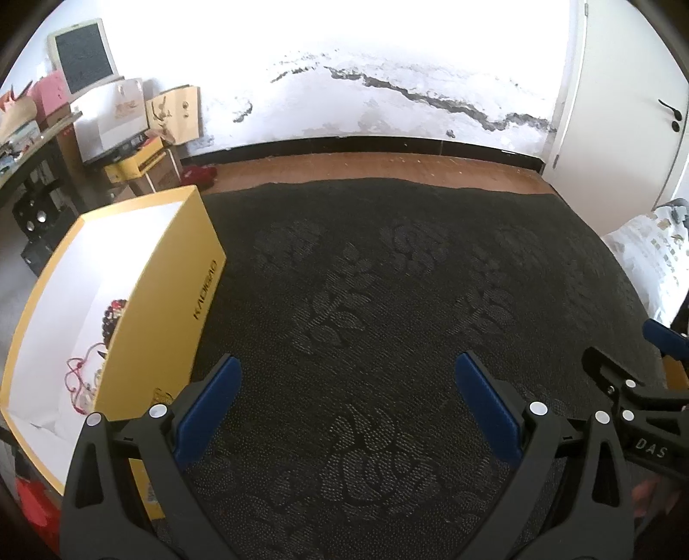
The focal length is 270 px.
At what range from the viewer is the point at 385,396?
0.675ft

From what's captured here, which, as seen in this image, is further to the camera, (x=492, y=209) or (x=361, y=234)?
(x=492, y=209)

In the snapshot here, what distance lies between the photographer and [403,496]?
0.150 meters

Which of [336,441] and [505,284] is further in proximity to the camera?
[505,284]

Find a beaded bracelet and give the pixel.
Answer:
(113, 317)

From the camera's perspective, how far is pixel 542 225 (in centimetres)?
34.8

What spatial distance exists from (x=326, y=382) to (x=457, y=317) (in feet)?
0.472

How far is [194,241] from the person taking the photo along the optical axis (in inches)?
8.90

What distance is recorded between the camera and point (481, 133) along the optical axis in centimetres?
129.8

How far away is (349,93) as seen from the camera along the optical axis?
3.822 feet

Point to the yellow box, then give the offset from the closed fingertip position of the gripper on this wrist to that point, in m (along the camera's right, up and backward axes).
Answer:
(159, 302), offset (-0.148, 0.017, -0.042)

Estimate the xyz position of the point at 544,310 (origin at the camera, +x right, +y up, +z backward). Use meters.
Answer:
(0.237, -0.036, -0.249)

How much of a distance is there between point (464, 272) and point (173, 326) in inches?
12.07

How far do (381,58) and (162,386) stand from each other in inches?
60.11

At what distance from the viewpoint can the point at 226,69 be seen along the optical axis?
97.7cm

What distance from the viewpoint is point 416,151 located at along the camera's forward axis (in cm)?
142.4

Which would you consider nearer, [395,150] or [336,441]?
[336,441]

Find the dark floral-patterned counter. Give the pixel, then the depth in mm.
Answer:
(366,302), 266 mm

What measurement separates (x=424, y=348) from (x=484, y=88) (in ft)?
5.277

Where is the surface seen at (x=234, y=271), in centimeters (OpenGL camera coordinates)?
(-13.1, 1.0, -29.5)
